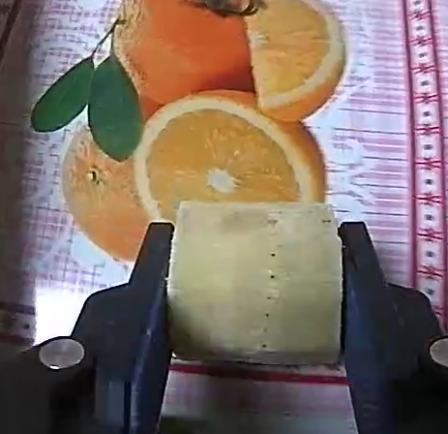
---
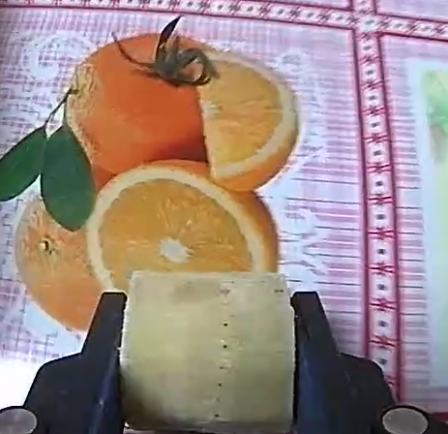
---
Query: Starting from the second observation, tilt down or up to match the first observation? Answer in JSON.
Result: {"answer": "down"}
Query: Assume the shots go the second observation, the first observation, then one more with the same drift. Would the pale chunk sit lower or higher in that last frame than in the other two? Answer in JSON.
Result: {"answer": "higher"}
